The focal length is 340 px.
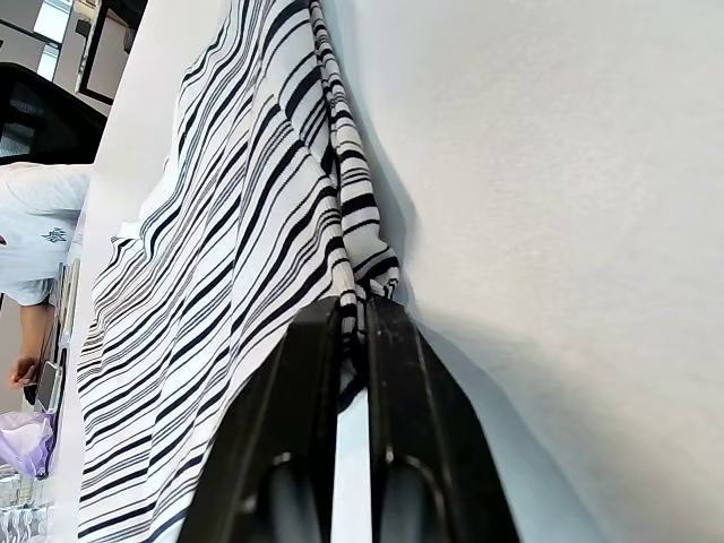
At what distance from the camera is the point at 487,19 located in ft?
0.32

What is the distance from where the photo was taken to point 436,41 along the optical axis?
0.363ft

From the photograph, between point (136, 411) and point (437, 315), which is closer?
point (437, 315)

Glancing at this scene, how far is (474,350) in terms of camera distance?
88 millimetres

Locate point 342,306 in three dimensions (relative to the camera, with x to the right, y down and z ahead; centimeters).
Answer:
(-0.6, 0.4, 9.5)

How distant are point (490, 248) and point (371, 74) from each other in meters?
0.09

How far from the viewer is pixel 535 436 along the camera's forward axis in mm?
76

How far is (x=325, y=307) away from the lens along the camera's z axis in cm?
8.4

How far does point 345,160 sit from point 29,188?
109.2 cm

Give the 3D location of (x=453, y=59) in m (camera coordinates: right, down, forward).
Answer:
(0.027, -0.071, 0.105)

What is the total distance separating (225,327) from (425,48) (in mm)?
140

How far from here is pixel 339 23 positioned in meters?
0.14

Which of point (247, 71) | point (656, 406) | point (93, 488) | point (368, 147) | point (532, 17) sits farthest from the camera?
point (93, 488)

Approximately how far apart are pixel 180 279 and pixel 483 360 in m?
0.20

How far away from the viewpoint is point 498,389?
8.3cm

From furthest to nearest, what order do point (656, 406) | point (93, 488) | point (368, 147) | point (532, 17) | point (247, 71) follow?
point (93, 488), point (247, 71), point (368, 147), point (532, 17), point (656, 406)

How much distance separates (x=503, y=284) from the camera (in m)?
0.09

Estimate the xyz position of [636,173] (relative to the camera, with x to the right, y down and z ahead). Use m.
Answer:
(0.056, -0.024, 0.071)

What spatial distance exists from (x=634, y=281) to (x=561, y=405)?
3.0 cm

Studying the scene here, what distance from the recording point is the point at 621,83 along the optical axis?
0.07 metres

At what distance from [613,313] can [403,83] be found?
9.7 centimetres

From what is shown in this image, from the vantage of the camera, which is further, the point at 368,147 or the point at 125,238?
the point at 125,238

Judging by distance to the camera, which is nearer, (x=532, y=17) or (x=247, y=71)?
(x=532, y=17)
